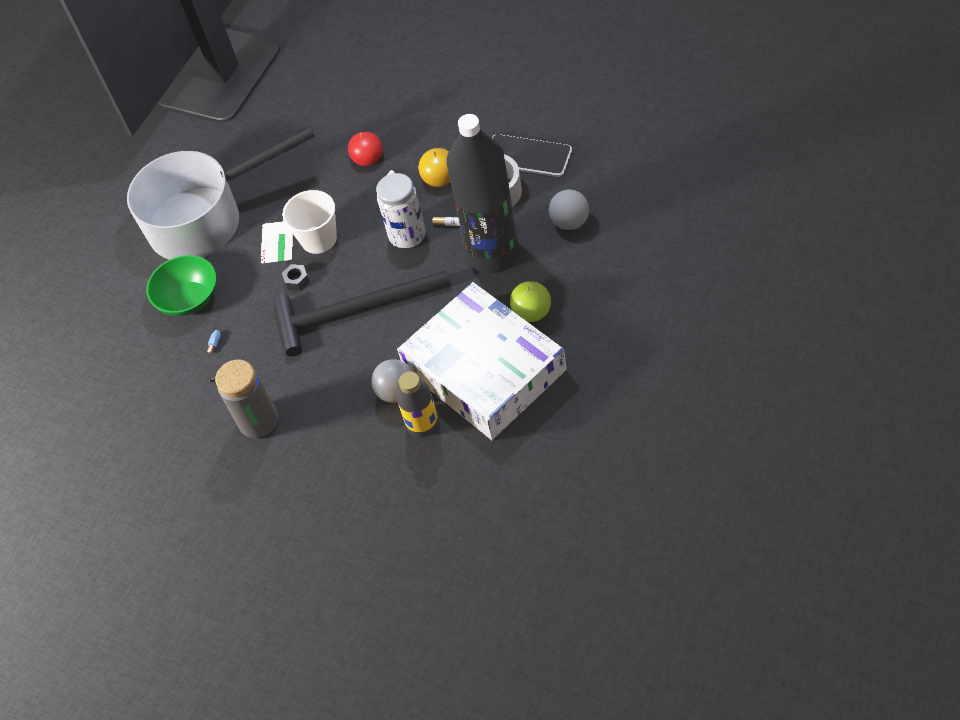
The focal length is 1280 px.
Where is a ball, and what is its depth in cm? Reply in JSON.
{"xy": [388, 379], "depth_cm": 193.4}
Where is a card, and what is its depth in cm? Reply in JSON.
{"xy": [276, 242], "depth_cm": 219.1}
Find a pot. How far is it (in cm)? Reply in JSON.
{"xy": [190, 194], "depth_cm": 227.3}
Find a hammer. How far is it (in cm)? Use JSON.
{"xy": [346, 307], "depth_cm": 206.8}
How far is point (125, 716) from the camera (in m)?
1.760
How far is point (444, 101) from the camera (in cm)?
232.6
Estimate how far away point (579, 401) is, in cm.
194.4
